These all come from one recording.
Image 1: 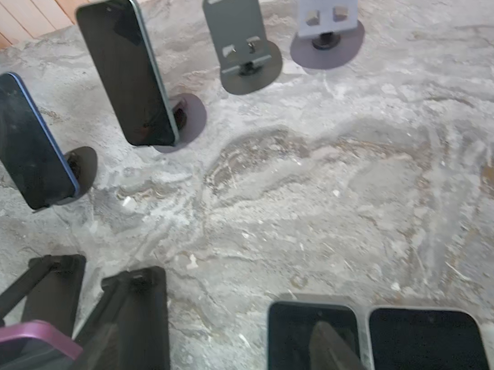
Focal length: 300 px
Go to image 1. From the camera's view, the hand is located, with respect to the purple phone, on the right.
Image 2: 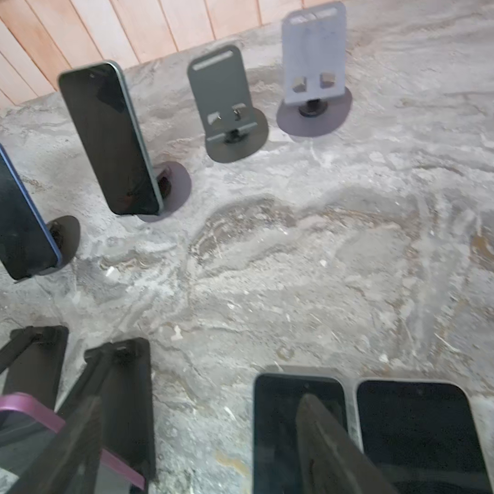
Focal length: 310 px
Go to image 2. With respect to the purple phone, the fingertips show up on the right side of the frame.
